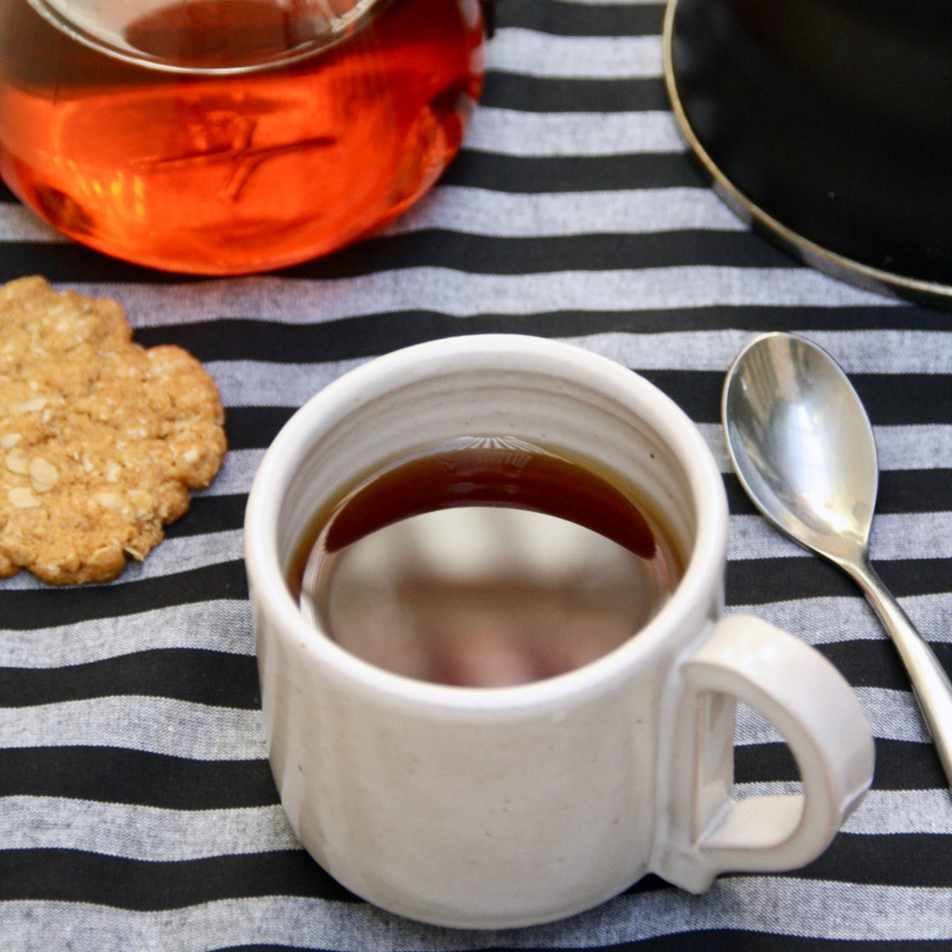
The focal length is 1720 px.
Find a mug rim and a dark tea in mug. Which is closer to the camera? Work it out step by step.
Mug rim: at (461, 695), depth ~ 27.3 cm
Dark tea in mug: at (484, 563), depth ~ 33.9 cm
Compare the depths: 27.3 < 33.9
Answer: mug rim
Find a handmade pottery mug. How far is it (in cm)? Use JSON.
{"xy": [555, 735], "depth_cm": 27.8}
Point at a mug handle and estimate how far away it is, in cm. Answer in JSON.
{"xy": [710, 755], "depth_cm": 30.1}
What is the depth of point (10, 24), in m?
0.41
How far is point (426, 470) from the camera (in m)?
0.35
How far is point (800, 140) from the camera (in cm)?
42.1
